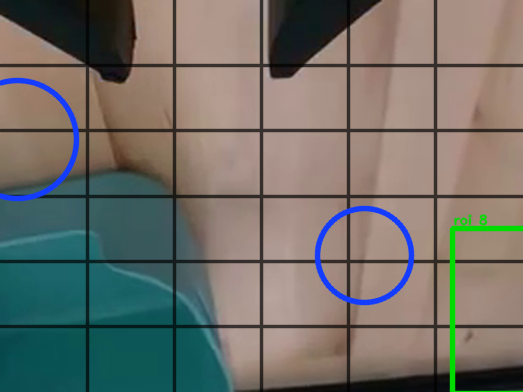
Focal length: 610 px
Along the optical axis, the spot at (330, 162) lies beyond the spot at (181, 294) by 5.9 cm.
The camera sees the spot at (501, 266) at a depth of 40.3 cm.
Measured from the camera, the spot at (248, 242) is 36.3 cm away.
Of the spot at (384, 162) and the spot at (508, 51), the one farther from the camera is the spot at (384, 162).
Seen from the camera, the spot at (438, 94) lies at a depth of 29.3 cm.
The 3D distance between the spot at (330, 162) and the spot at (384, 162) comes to 2.9 cm.
